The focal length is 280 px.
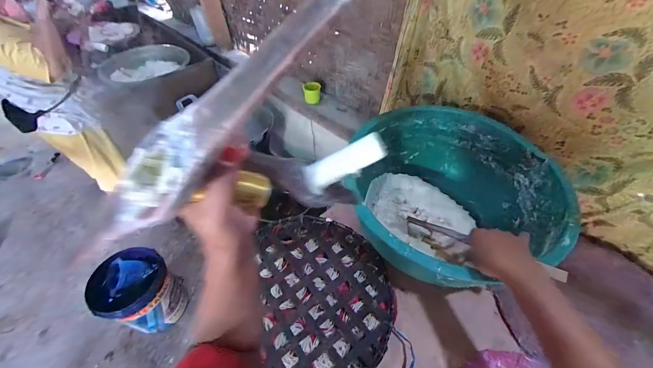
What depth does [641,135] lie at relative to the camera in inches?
20.83

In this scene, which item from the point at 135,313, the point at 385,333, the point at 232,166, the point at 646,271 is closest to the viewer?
the point at 232,166

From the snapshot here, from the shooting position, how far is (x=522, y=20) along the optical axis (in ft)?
1.85

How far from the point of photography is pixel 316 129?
1.36m

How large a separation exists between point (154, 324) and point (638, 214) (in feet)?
5.91

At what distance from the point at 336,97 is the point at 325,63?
6.11 inches

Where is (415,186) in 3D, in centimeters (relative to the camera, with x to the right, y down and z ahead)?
(21.7, 0.6, 68.3)

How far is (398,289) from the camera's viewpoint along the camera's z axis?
0.63 meters

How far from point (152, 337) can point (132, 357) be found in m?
0.13

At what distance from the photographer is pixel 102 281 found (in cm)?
124.4

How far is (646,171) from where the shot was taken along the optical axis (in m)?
0.55

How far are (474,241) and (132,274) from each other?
1.47 meters

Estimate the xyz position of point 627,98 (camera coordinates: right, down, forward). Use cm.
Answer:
(54.6, -15.6, 50.9)

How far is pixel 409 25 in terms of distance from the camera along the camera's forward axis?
2.466 feet

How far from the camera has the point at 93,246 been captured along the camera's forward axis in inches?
69.17

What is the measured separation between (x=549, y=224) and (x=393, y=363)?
16.50 inches

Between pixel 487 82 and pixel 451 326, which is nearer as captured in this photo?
pixel 451 326

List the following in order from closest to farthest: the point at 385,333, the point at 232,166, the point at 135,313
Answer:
1. the point at 232,166
2. the point at 385,333
3. the point at 135,313

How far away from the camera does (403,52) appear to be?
31.47 inches

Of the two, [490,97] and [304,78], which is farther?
[304,78]

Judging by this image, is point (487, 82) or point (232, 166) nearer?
point (232, 166)

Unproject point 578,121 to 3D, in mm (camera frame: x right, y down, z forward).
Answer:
(530, -131, 589)

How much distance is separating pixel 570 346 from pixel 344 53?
3.554 ft
